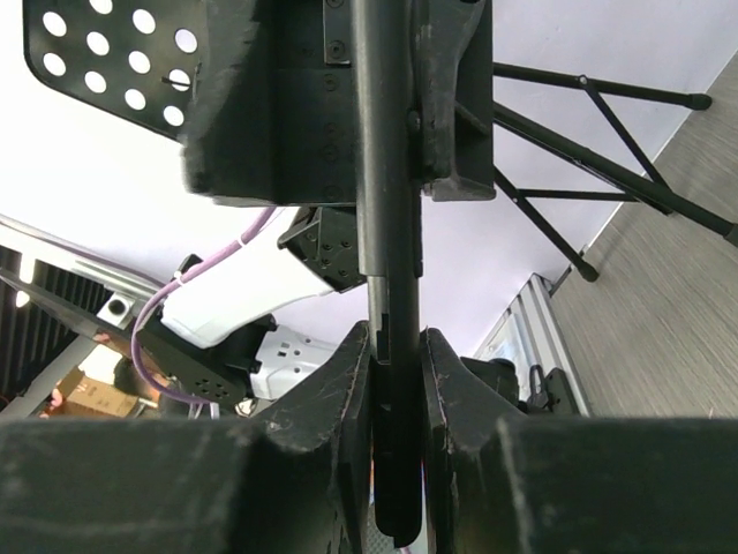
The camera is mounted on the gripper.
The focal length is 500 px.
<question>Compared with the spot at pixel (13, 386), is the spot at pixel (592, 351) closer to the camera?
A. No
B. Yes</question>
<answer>B</answer>
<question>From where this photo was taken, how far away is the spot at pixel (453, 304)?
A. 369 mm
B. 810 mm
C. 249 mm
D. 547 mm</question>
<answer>B</answer>
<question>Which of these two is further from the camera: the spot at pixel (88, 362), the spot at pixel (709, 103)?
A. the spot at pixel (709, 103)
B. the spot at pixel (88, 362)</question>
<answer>B</answer>
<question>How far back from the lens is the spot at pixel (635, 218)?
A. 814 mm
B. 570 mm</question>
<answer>B</answer>
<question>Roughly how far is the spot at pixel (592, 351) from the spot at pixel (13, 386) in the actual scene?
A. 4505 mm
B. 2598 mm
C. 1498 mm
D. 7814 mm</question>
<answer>A</answer>
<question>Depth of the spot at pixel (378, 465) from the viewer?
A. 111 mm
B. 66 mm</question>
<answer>A</answer>
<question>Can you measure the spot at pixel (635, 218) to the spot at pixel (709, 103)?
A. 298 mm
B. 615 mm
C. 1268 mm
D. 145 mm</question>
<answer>D</answer>
